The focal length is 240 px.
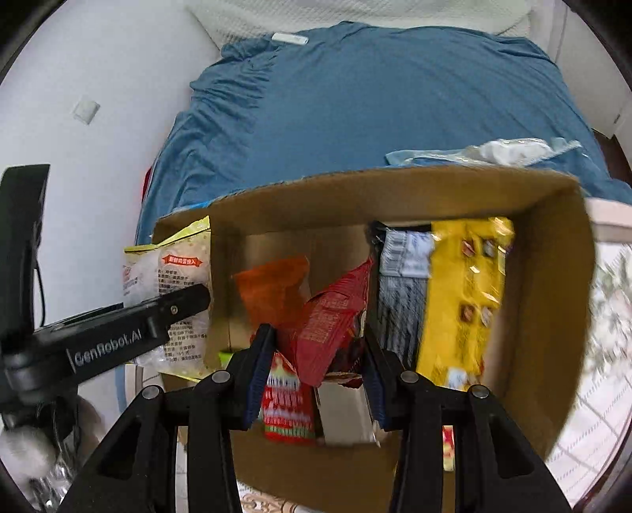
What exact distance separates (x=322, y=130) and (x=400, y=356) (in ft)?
1.655

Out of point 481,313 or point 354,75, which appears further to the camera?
point 354,75

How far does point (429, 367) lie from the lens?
183 millimetres

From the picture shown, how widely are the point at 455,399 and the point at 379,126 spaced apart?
0.547 m

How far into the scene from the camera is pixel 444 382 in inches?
6.96

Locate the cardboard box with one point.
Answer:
[395, 190]

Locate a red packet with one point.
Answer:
[332, 316]

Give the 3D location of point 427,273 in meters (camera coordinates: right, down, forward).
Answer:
(0.089, 0.005, 0.184)

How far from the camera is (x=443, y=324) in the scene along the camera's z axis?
0.577 feet

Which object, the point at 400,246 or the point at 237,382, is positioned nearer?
the point at 237,382

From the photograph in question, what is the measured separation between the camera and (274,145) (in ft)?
1.743

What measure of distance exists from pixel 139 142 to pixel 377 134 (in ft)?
2.267

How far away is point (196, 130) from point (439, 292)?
76.7 centimetres

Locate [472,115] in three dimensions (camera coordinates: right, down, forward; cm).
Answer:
(35.8, -35.3, 39.8)

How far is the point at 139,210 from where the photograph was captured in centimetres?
57.8

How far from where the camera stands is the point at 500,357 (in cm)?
18.3

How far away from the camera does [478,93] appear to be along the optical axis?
0.395m

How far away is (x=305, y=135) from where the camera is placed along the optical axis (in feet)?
1.681

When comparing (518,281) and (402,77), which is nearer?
(518,281)
